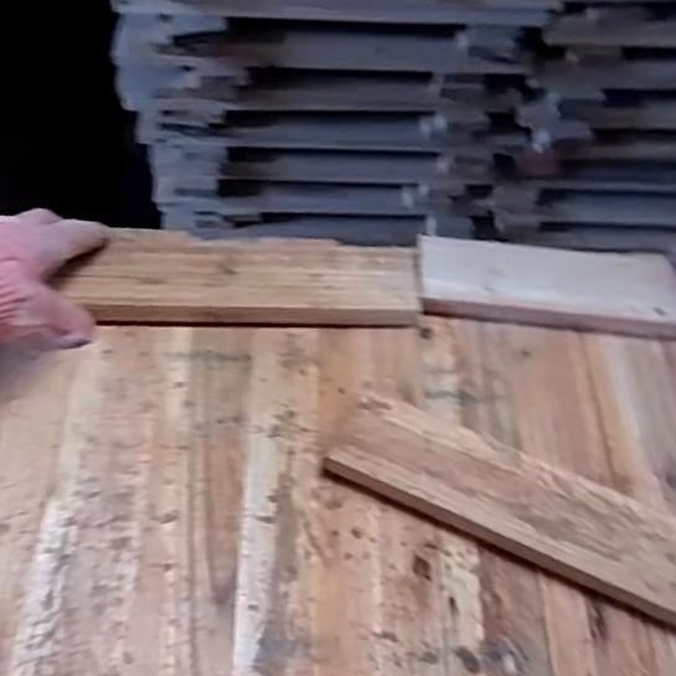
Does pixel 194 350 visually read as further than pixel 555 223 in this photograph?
No

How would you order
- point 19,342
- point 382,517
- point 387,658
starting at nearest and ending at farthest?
point 387,658 < point 382,517 < point 19,342

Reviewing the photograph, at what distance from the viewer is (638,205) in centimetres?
107.5

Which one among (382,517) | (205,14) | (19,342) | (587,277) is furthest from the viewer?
(205,14)

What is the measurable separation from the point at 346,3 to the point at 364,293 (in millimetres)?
439

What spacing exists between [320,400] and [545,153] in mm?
648

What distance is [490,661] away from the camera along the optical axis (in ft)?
1.290

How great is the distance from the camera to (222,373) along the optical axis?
1.643 ft

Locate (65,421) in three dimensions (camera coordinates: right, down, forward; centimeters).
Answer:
(-18.5, 5.7, 47.0)

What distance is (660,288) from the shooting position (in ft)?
1.812

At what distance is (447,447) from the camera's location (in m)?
0.454

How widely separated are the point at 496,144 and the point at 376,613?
2.423ft

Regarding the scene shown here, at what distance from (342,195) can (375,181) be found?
0.175 ft

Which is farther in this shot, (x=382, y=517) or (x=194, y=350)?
(x=194, y=350)

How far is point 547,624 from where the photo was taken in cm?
40.8

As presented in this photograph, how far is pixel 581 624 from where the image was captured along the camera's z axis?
0.409 m

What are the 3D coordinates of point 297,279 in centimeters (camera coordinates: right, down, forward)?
(-3.1, -4.1, 52.8)

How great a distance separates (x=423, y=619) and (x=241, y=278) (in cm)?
27.1

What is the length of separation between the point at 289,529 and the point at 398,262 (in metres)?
0.225

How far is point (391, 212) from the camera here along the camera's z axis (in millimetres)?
1079

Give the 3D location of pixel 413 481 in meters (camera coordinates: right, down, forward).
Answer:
(0.047, 0.091, 0.437)

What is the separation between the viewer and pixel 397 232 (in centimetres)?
110.4

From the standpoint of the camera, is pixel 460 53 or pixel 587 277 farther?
pixel 460 53
